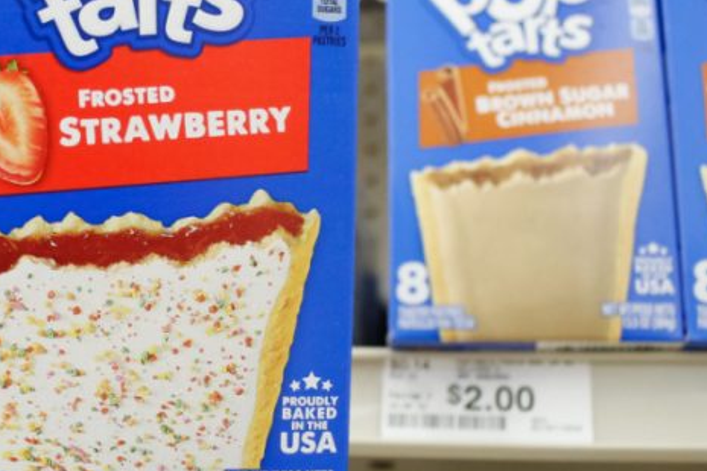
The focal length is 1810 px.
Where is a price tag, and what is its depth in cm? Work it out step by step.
Location: (485, 400)
Endpoints: (382, 397), (590, 401)
Apparent size = sqrt((590 - 382)^2 + (401 - 397)^2) = 208 px
Physical size: about 8.6 cm
Distance = focal length * physical size / apparent size = 1810 * 8.6 / 208 = 74.8 cm
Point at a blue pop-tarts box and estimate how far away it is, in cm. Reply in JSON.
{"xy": [126, 180], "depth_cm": 57.1}
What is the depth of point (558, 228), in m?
0.752
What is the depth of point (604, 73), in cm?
77.5
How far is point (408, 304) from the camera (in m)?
0.753
